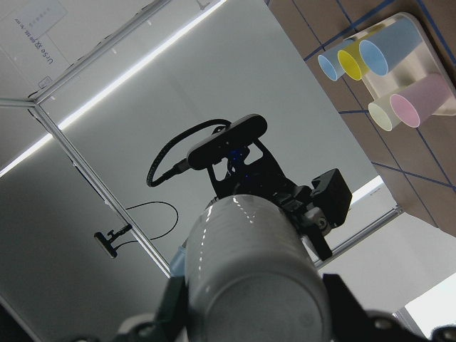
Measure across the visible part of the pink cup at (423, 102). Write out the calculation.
Actual span ≈ 6.6 cm
Endpoints: (412, 83), (430, 114)
Span in the image = √((430 − 412)² + (114 − 83)²) = 36 px
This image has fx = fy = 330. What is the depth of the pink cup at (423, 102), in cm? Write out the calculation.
Distance = focal length × actual span ÷ span in the image = 330 × 6.6 ÷ 36 = 60.5 cm
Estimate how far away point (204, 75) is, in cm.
231.8
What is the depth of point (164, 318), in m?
0.12
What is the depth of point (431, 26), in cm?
55.2
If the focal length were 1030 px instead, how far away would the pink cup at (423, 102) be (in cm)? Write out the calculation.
Distance = focal length × actual span ÷ span in the image = 1030 × 6.6 ÷ 36 = 188.8 cm
